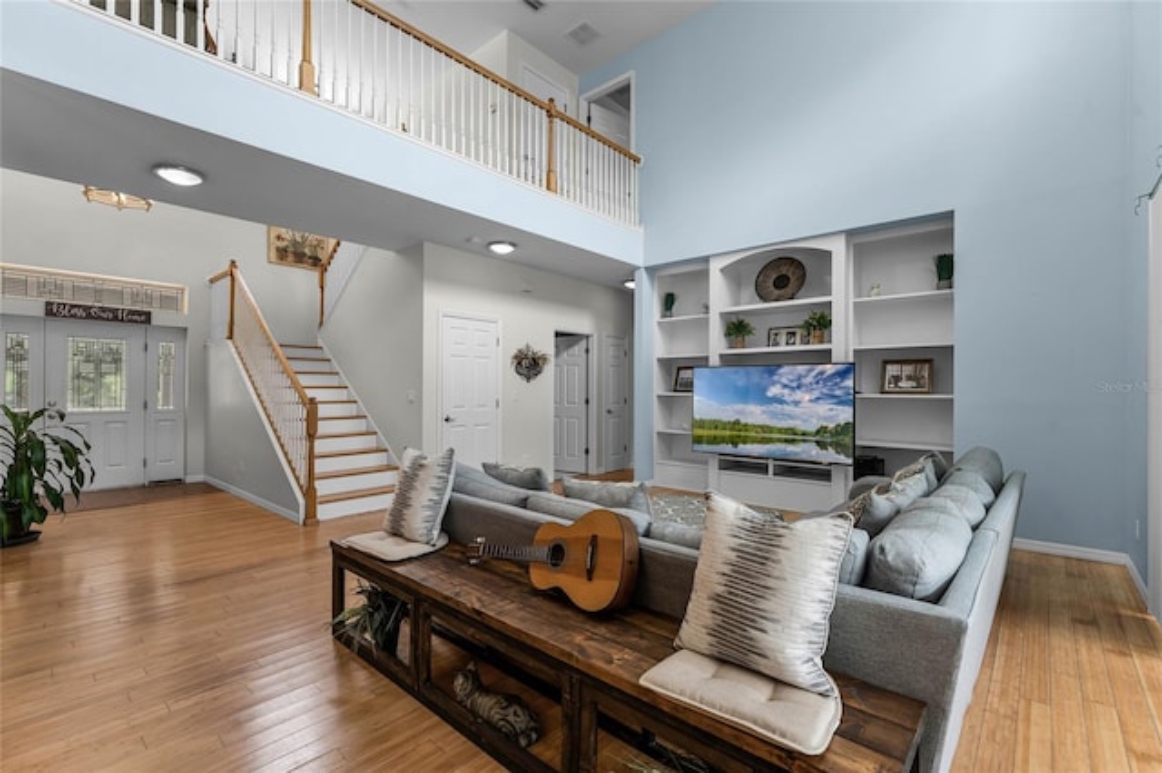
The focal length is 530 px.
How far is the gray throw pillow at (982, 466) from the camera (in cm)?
325.5
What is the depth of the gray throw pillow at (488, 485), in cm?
270.3
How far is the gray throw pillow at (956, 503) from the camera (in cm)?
218.6
